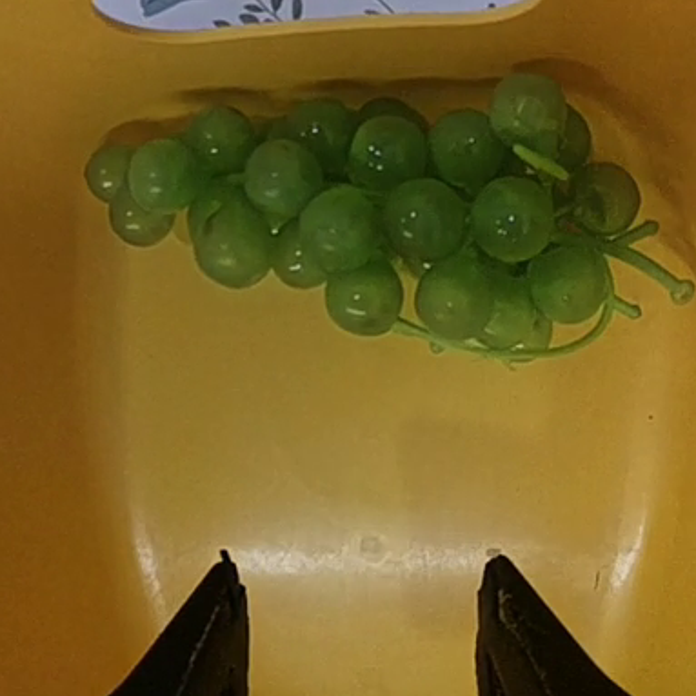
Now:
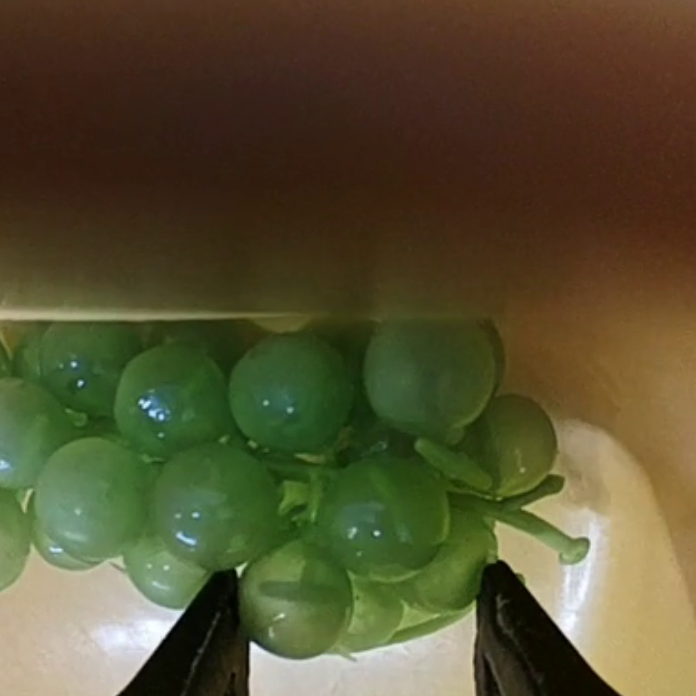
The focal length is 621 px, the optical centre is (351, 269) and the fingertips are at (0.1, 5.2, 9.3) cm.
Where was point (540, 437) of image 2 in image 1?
[629, 192]
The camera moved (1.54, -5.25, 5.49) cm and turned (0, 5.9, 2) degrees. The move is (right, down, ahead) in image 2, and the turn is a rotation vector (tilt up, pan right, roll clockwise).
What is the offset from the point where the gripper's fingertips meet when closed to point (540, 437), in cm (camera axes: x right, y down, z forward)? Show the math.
In image 1: (629, 192)
Lens distortion: significant, but it mostly cancels in the depth
Without the rotation = (629, 192) rotated by (0, -5.9, -2) degrees = (553, 187)
Shift in y = 187 - 437 = -250 px
Pixels from centre = 187 - 269 = -82 px
Depth = (focal length * move down - pixels from centre * move ahead) / shift = (621 * (-5.25) - (-82) * 5.49) / (-250) = (-3260.25 - (-450.18)) / (-250) = -2810.07 / (-250) = 11.2 cm
Right of the camera ~ 3.6 cm
Down from the camera ~ 3.2 cm
From the fingertips = (right, down, depth) - fingertips = (3.6, 3.2, 11.2) - (0.1, 5.2, 9.3) = (3.5, -2.0, 1.9) cm
Is that point where the fingertips would close? no
